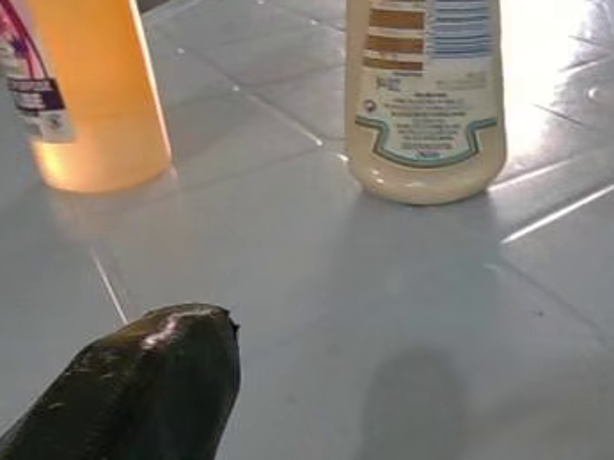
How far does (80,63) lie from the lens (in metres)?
0.29

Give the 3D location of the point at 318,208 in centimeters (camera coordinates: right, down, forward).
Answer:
(0.5, -0.8, 28.8)

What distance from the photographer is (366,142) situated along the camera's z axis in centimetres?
26.6

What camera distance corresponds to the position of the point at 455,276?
235 mm

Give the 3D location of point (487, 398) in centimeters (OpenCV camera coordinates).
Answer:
(4.7, 4.4, 18.1)

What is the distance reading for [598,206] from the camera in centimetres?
26.6

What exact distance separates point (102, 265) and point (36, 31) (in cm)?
8.7

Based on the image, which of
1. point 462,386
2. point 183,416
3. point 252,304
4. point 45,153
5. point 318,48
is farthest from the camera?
point 318,48

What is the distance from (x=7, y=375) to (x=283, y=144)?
0.563ft

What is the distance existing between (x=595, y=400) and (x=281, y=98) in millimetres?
277

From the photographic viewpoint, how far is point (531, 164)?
12.01 inches

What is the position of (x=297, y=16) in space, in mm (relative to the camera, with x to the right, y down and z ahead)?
(-6, -165, 588)

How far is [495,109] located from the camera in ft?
0.85

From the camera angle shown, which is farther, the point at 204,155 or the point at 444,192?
the point at 204,155

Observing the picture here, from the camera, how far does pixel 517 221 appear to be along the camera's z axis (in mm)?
262

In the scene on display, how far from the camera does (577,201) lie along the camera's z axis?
27.2 cm

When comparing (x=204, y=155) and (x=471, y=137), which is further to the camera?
(x=204, y=155)

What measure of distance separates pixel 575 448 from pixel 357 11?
160 millimetres

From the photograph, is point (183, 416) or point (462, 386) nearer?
point (183, 416)

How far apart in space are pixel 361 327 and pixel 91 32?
0.506 feet

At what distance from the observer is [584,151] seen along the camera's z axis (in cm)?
31.2

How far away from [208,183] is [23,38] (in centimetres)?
8.4

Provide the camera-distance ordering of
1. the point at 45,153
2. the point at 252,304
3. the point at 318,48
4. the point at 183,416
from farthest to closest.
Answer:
the point at 318,48, the point at 45,153, the point at 252,304, the point at 183,416
